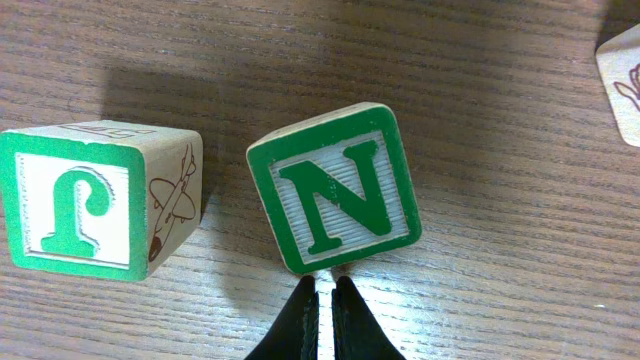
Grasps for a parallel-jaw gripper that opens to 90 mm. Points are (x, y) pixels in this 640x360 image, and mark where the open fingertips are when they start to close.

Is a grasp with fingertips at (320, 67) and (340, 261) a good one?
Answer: Yes

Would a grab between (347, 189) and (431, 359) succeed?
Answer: No

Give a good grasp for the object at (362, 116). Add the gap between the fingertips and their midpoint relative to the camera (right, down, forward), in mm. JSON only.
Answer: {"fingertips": [[242, 198], [431, 141]], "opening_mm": 53, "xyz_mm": [3, -3, 88]}

